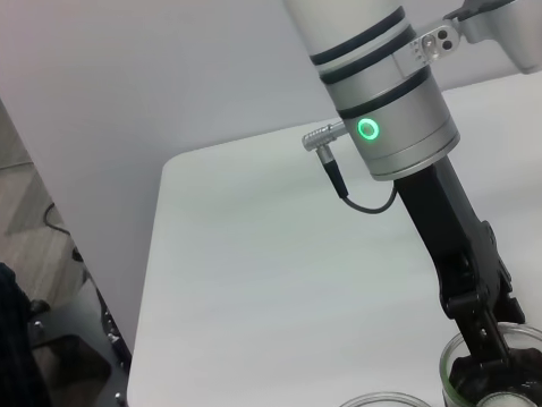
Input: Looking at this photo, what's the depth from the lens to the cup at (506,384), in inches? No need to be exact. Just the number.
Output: 17
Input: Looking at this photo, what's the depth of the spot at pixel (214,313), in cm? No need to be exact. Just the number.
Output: 58
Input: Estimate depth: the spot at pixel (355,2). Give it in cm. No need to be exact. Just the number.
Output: 33
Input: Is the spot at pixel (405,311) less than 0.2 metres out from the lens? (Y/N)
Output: N
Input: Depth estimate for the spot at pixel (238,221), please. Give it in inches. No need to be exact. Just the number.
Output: 27
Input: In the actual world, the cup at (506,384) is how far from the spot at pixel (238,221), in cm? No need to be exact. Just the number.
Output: 32
